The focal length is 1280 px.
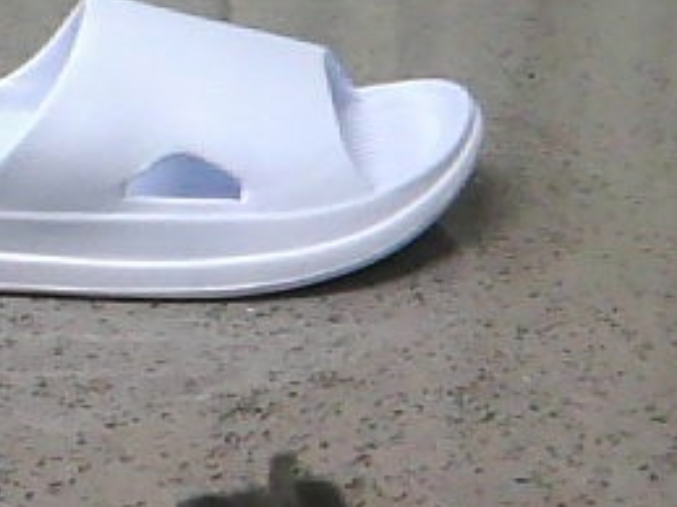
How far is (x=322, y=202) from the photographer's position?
33.8cm

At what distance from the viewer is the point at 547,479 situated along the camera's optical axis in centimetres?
27.3

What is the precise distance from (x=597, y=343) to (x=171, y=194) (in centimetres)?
11.4

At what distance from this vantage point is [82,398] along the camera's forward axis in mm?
294

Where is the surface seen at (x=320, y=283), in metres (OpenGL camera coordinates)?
(-0.005, -0.008, -0.348)

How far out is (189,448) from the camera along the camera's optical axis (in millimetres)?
278

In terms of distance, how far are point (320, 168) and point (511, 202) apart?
8.3 centimetres

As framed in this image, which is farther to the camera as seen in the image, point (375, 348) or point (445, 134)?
point (445, 134)

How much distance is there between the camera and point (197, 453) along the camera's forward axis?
10.89 inches

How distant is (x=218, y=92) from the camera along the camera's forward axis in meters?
0.349

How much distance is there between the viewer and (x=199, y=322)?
32.8 cm

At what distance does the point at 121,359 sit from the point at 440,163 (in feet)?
0.348

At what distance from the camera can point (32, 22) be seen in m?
0.560

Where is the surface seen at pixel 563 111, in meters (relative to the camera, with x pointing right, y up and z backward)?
(0.081, 0.052, -0.475)

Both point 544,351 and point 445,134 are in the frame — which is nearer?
point 544,351

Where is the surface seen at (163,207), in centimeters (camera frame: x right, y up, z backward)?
(-4.5, 1.2, -33.1)

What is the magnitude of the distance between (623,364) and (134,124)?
0.136 m

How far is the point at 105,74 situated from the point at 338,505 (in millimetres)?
245

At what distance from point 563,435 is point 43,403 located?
0.384ft

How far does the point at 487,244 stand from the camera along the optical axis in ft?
1.224
